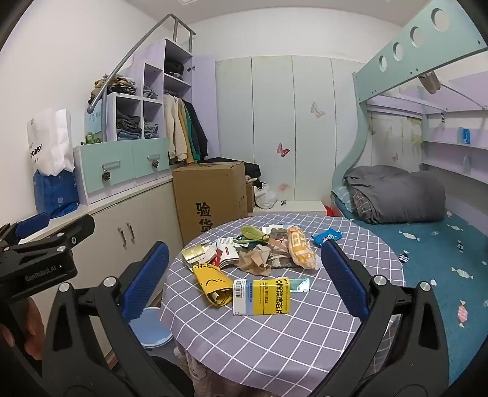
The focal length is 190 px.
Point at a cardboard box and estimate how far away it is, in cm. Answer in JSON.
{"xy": [249, 186], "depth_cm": 156.8}
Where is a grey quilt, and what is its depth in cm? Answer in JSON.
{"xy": [387, 194], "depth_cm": 100.9}
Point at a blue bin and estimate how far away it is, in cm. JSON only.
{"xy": [149, 331], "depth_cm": 67.7}
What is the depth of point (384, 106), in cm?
135.2
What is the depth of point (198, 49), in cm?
163.3
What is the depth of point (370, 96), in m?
1.153
